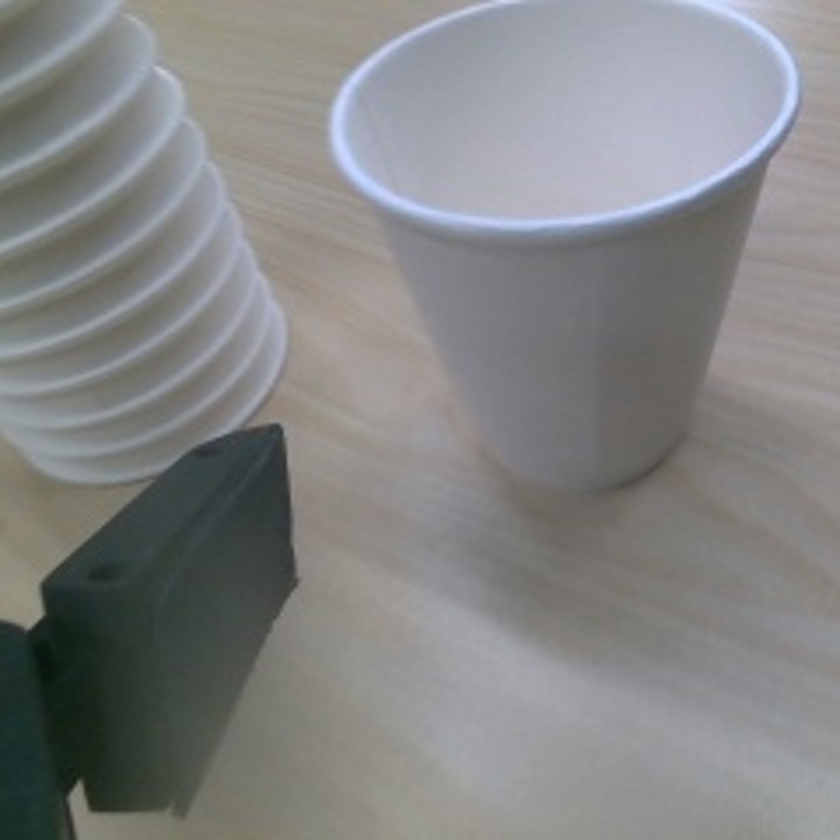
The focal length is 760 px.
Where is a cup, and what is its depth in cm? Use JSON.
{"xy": [579, 229], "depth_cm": 12.6}
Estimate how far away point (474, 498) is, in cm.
19.9
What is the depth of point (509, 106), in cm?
18.5
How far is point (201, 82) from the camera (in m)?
0.37
